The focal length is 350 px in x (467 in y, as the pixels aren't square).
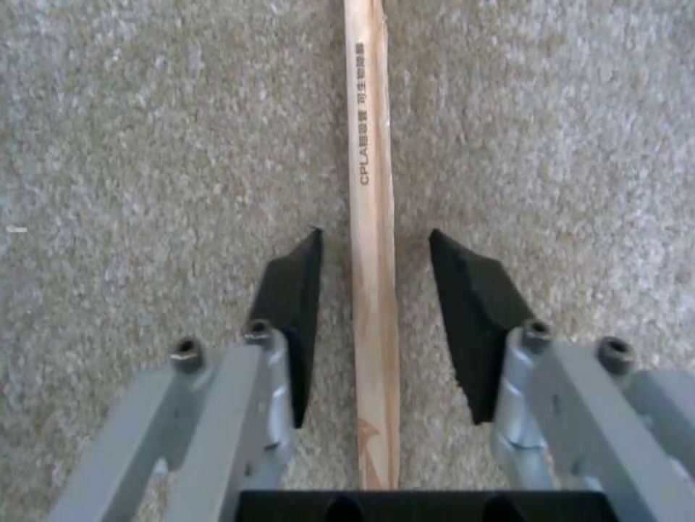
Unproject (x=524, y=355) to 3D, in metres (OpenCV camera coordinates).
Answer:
(0.039, 0.016, 0.078)

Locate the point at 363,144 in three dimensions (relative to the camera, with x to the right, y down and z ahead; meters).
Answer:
(0.004, -0.029, 0.118)

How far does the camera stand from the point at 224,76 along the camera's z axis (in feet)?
0.43

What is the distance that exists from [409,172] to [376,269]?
35 millimetres

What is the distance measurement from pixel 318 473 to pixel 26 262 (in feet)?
0.40

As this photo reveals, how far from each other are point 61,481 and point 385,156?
14.6cm

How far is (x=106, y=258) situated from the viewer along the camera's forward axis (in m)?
0.13

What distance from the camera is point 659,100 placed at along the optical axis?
0.14 metres

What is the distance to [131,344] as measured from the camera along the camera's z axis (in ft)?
0.42

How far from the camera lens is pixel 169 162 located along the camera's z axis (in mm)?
129

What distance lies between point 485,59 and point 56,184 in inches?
6.45

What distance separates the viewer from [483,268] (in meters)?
0.10

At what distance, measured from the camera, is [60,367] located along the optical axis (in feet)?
0.41

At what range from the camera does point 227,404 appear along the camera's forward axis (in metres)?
0.06
